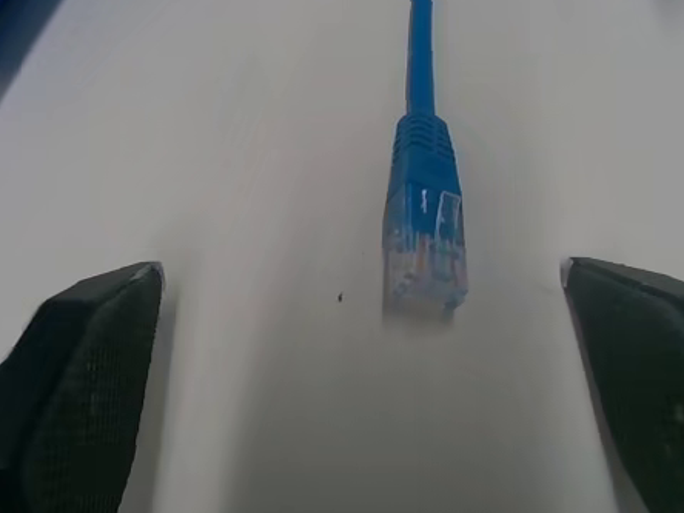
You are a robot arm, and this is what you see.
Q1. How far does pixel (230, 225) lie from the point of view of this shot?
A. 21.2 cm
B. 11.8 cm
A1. B

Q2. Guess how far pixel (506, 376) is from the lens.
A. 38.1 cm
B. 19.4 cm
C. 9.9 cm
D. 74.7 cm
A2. C

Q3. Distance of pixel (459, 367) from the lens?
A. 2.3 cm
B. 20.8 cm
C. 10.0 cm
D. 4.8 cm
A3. C

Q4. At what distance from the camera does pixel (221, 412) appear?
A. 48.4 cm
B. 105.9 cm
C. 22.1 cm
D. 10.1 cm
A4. D

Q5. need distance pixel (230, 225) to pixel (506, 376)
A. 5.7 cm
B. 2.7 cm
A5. A

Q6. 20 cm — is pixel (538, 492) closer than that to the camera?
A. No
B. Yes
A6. B

